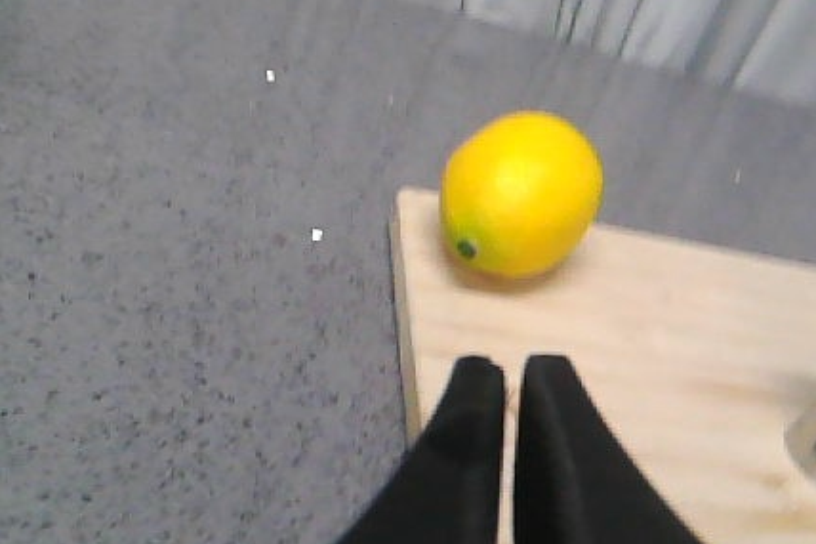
Q: From this photo, how wide is the lemon at (x=521, y=191)?
A: 0.070 m
Q: The lemon at (x=521, y=191) — depth?
A: 0.380 m
